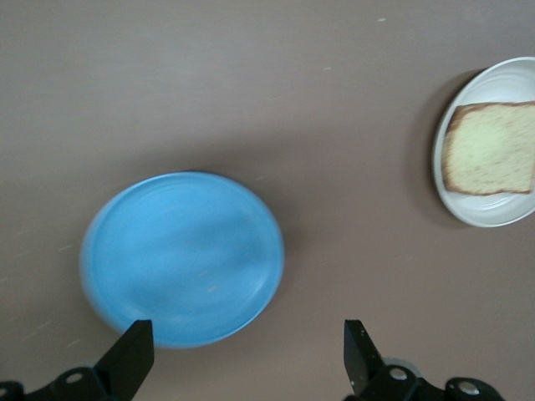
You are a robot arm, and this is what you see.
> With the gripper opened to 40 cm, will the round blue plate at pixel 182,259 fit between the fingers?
yes
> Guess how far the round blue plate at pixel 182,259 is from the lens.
355 mm
